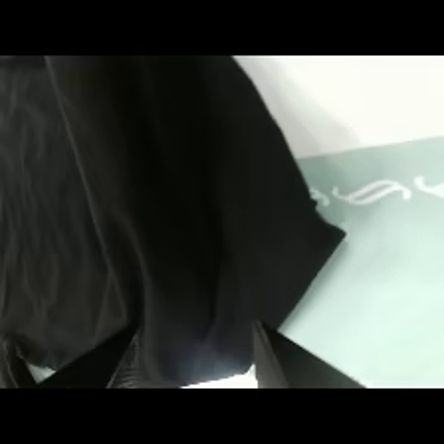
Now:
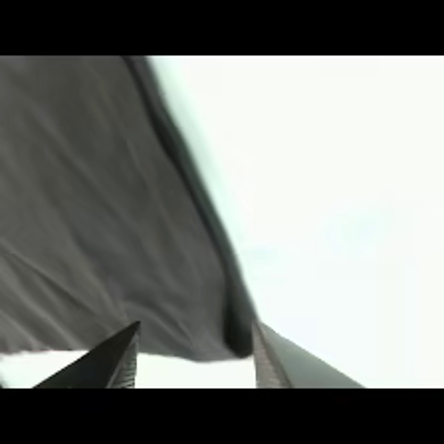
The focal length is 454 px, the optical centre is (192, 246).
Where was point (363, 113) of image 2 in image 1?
out of view
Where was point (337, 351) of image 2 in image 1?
out of view
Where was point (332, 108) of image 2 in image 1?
out of view
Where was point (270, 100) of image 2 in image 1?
out of view
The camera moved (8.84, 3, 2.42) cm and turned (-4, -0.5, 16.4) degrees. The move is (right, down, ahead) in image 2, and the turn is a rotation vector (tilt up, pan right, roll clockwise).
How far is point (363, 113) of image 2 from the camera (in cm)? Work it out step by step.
Same point in image 1: out of view, so can't triangulate
Depth ≈ 13.9 cm
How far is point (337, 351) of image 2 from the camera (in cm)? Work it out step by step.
Same point in image 1: out of view, so can't triangulate
Depth ≈ 19.9 cm
